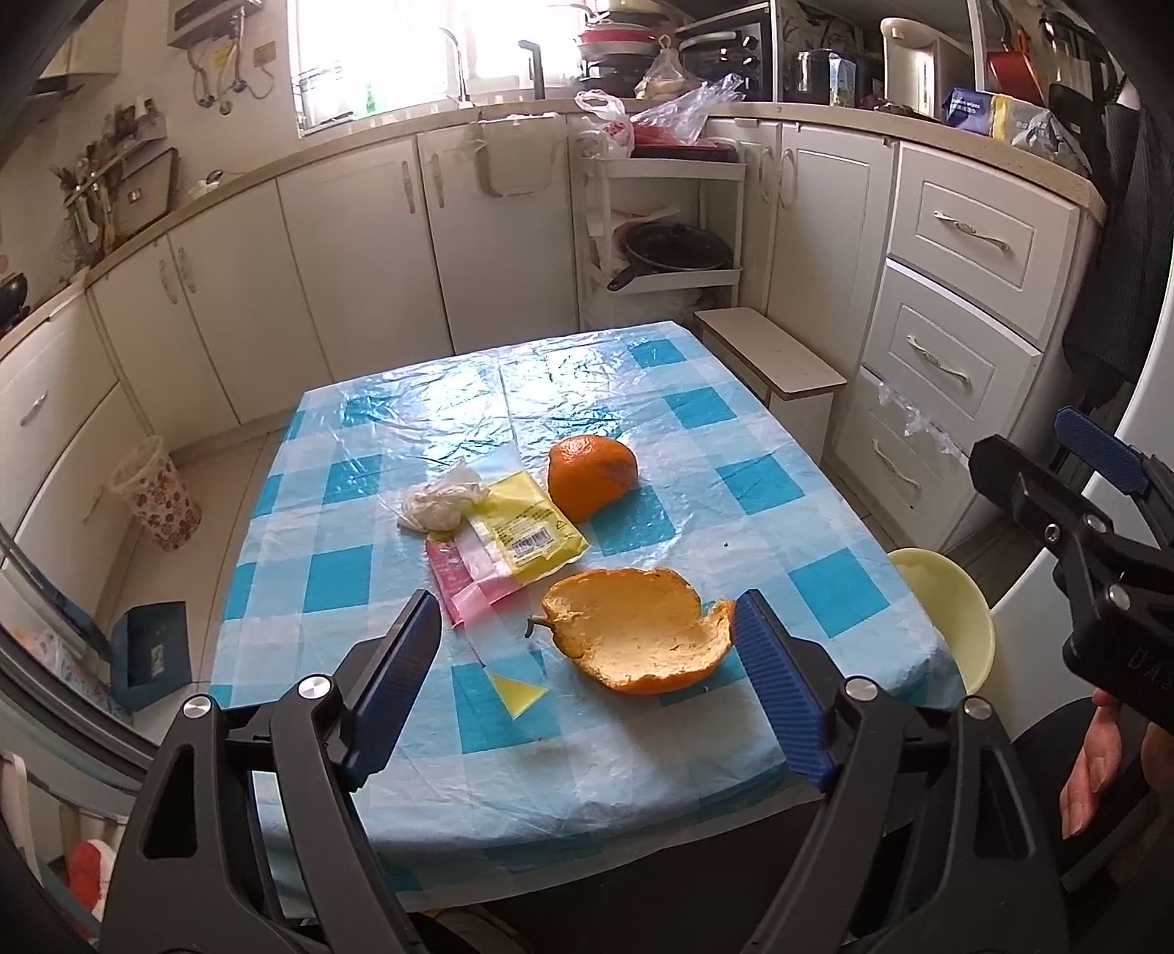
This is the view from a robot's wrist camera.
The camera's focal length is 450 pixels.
Q1. Suppose two copies of the drawers at x=946, y=366 slid sideways at the same speed in opposite directions. Which way, left or right, is the one that exits the photo last going?
A1. Left.

Q2. If you covered the half of the photo that doesn't show the part of the drawers at x=946, y=366, which half would stay visible, right or left?
A2. Right.

Q3. Is the list [the white crumpled wad, the open orange peel at x=638, y=646] already sorted by image x from largest to smallest, with x growing rightward?
A3. No.

